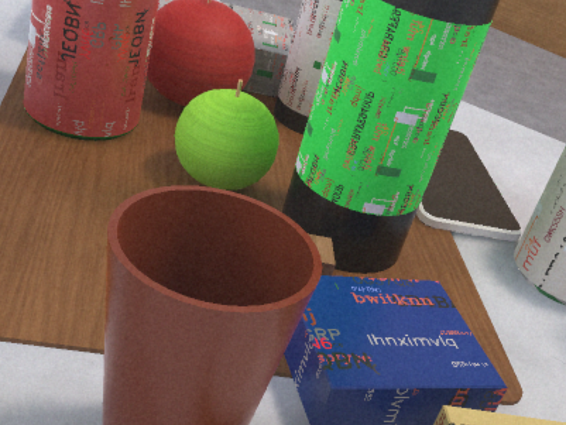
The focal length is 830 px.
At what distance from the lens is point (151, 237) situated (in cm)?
30.4

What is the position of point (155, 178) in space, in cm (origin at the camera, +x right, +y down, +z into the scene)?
(-7.7, -2.1, 50.6)

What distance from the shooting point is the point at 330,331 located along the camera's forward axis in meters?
0.371

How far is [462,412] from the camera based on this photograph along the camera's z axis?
13.34 inches

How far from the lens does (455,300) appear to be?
1.553 feet

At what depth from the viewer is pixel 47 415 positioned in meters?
0.330

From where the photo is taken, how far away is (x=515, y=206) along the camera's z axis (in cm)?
60.6

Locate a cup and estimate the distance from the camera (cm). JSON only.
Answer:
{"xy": [191, 348], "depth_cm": 25.7}

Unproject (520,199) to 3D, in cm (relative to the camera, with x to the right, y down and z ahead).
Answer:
(17.8, -0.9, 61.8)

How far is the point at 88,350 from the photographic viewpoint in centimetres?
36.7

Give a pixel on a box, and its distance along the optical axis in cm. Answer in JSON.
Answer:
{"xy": [386, 357], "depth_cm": 36.4}

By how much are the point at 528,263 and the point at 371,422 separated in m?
0.197

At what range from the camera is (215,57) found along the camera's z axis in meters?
0.559

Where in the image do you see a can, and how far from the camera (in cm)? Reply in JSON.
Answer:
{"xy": [91, 34], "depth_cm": 48.4}
